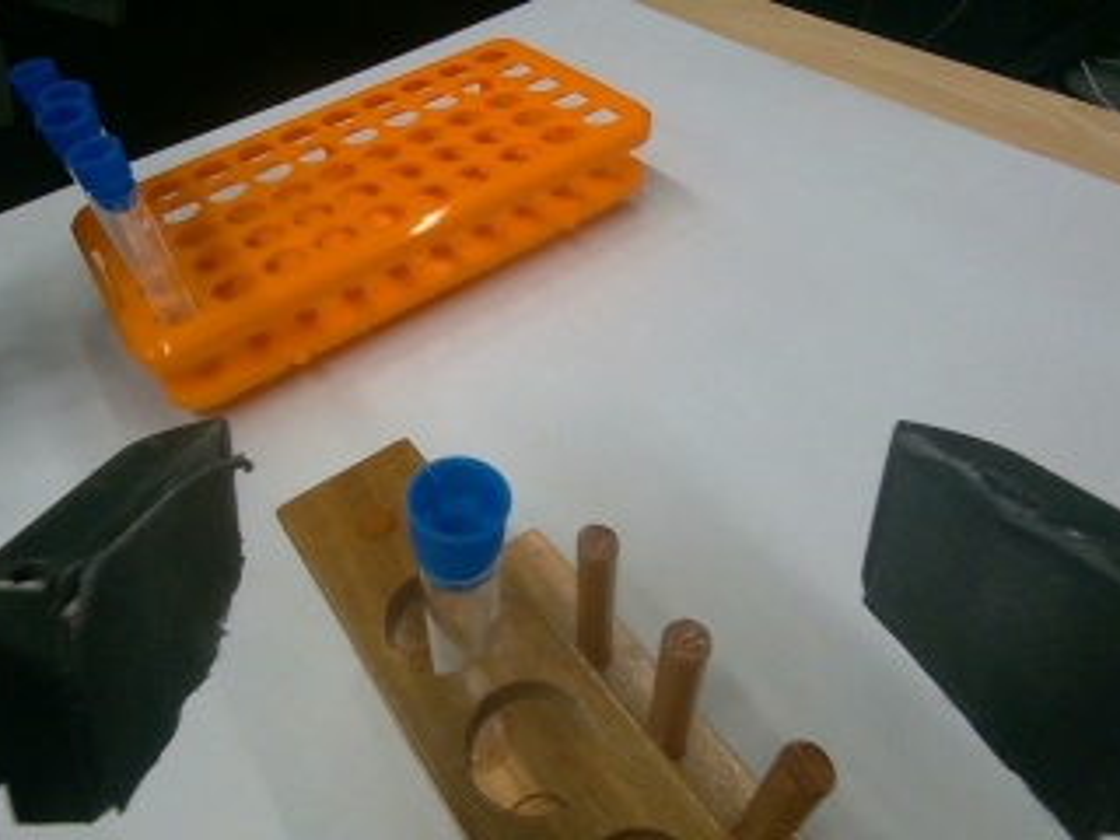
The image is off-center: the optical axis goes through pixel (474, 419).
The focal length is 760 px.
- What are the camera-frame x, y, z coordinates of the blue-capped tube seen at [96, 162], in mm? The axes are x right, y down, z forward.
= (-114, -77, 228)
